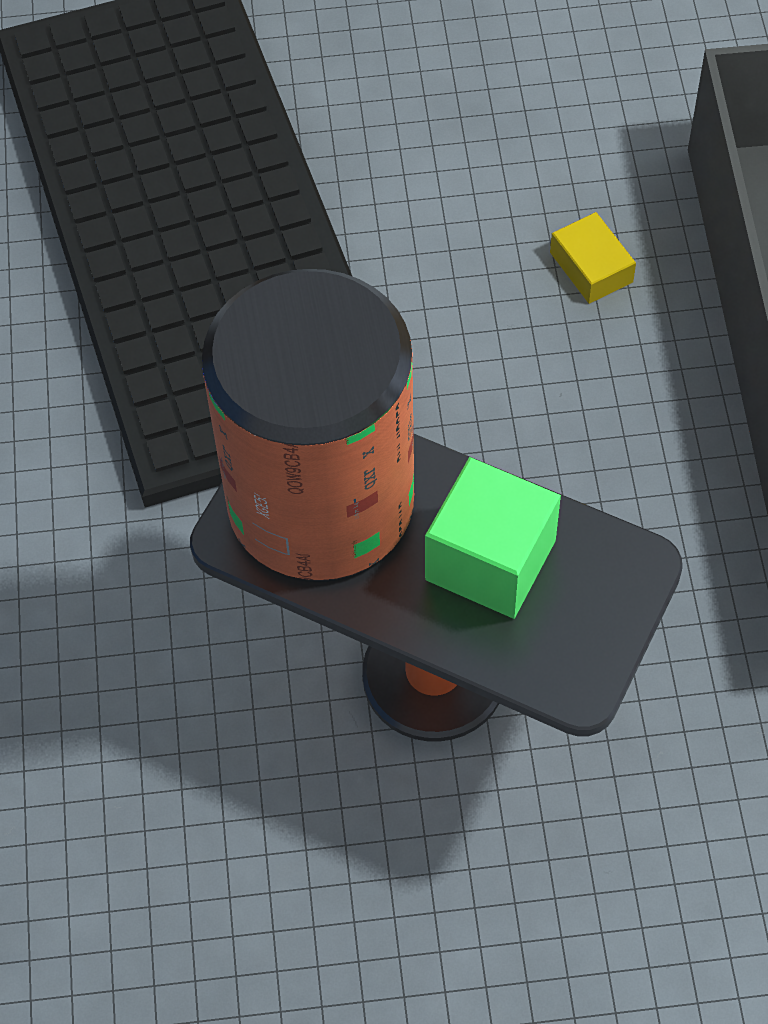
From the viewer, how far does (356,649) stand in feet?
2.962

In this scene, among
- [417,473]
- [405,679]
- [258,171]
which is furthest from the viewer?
[258,171]

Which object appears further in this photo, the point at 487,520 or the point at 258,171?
the point at 258,171

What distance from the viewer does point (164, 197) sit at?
101.1 centimetres

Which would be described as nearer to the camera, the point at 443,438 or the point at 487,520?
the point at 487,520

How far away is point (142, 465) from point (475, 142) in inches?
10.08

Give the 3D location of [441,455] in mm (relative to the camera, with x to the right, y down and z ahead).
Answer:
(23, -23, 814)

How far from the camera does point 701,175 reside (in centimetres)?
100.9

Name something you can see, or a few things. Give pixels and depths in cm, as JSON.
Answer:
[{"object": "can", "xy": [313, 421], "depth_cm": 69.3}, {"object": "cube", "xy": [491, 537], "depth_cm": 75.1}]

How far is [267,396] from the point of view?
27.49 inches

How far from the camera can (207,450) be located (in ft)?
3.069

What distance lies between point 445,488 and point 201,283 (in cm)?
23.4

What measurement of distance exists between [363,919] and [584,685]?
15.6 centimetres

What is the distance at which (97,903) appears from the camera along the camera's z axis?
2.780ft

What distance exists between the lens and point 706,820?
860mm

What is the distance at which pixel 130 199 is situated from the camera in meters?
1.008

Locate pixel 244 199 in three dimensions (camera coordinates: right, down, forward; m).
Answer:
(-0.069, -0.156, 1.007)

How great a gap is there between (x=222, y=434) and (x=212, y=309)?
0.872ft
